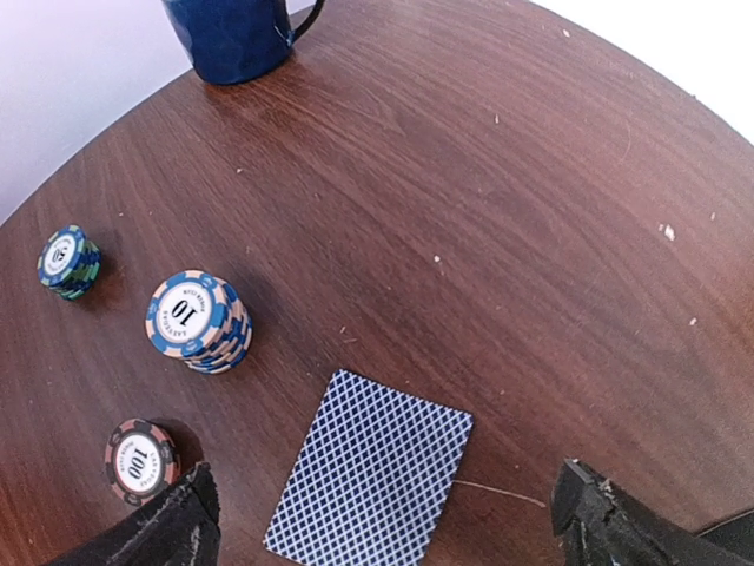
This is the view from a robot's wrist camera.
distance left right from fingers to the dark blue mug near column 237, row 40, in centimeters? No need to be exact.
Left: 10 cm.
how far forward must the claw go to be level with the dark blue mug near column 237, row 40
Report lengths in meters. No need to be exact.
0.21 m.
